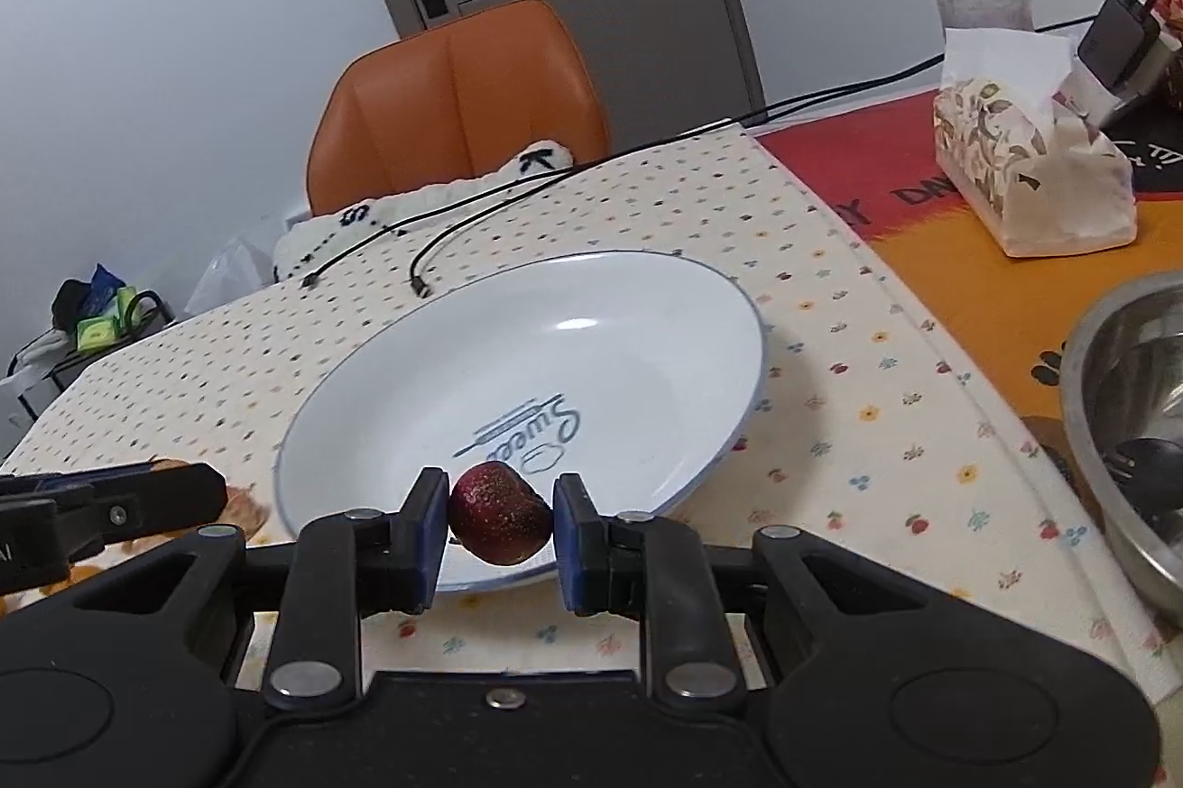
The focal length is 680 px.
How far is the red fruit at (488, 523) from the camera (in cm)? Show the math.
Actual span ≈ 1.8 cm
Opposite edges: (466, 546), (528, 484)
Apparent span = sqrt((528 - 466)^2 + (546 - 484)^2) = 88 px
Distance from the camera = focal length * actual span / apparent span = 680 * 1.8 / 88 = 13.9 cm
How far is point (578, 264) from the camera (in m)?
0.344
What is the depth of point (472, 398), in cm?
32.9
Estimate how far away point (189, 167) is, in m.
1.773
